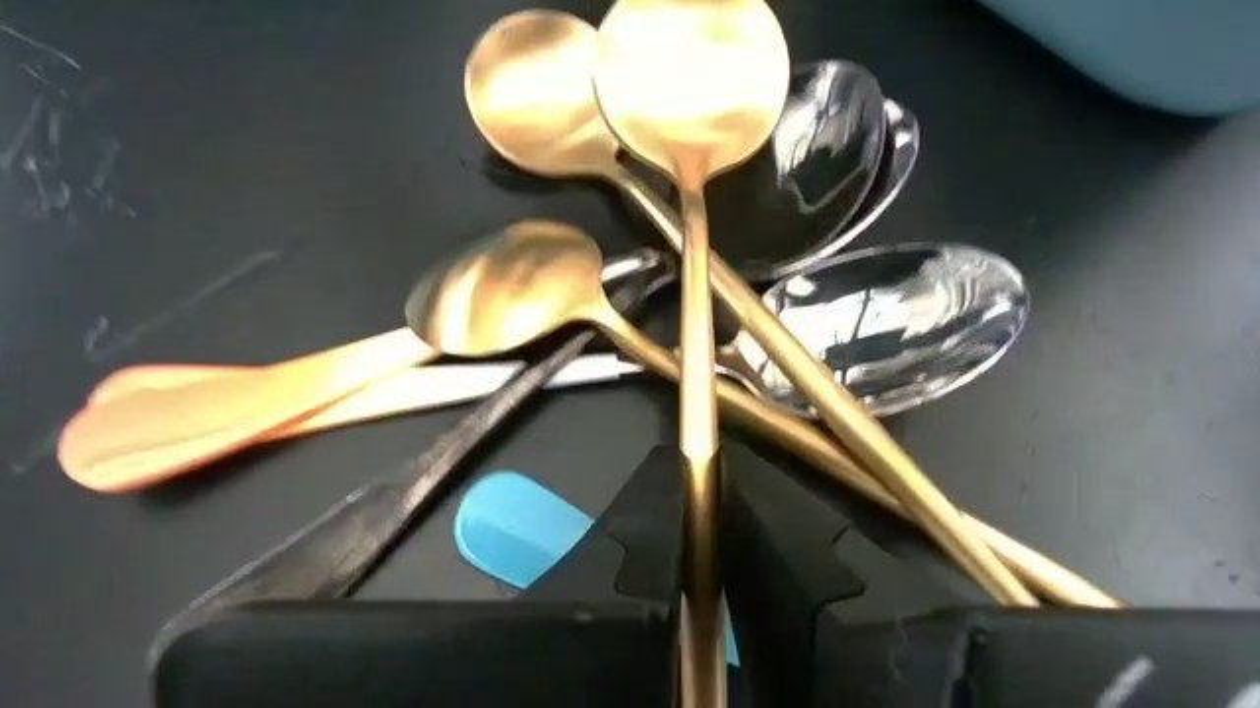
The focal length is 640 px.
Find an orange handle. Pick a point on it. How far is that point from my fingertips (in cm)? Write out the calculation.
Where the fingertips would meet: pixel (695, 472), depth ≈ 11.0 cm
Orange handle: pixel (142, 435), depth ≈ 10.6 cm
Ahead = object depth − fingertip depth = 10.6 − 11.0 = -0.4 cm
Right of the fingertips ≈ -9.3 cm
Down from the fingertips ≈ -0.7 cm
Straight-line distance = √(ahead² + right² + down²) = √((-0.4)² + (-9.3)² + (-0.7)²) = 9.3 cm
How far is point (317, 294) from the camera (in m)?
0.128
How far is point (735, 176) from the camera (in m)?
0.131
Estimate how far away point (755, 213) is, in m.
0.129
